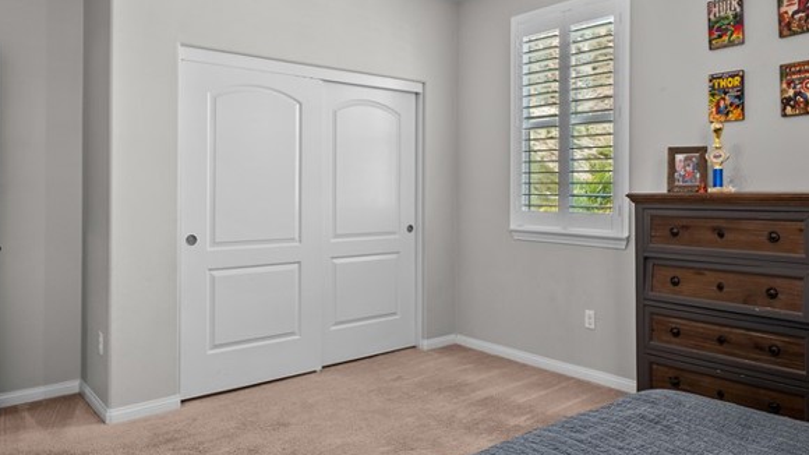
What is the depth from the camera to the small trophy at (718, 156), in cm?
288.5
